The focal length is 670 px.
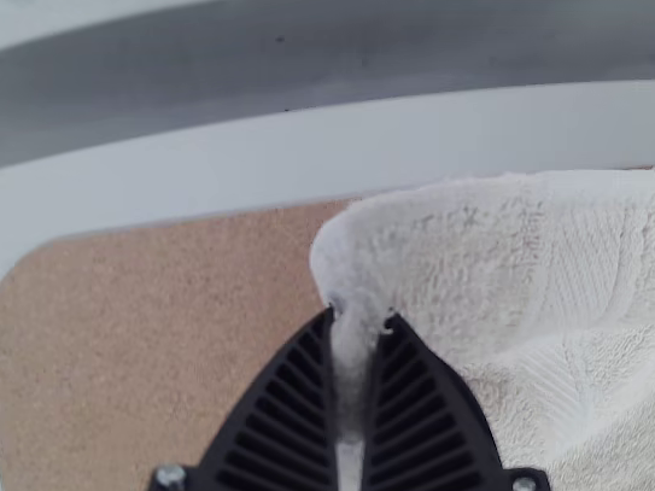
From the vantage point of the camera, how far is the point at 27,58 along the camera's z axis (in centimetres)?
59.3

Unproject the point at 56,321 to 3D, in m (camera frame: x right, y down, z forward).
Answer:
(-0.116, 0.032, 0.261)

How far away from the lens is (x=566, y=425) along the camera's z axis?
7.09 inches

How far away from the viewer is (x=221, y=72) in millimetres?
680

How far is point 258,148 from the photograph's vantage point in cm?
29.1

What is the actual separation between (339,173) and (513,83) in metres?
0.549

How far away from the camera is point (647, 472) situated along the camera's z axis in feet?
0.596

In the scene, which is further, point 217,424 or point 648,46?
point 648,46

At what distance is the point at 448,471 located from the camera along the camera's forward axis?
0.279 feet

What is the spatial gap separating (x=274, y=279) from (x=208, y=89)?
486 mm

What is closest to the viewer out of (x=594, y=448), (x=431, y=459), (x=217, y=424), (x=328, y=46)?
(x=431, y=459)

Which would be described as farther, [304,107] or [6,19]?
[304,107]

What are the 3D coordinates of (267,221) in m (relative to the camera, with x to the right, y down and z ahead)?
(-0.025, -0.010, 0.277)

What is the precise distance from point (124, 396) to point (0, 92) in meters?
0.526

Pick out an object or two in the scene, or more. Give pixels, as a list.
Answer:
- towel (480, 253)

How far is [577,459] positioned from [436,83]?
2.039ft

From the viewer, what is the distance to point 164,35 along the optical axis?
60.9 centimetres

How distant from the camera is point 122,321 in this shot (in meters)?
0.261
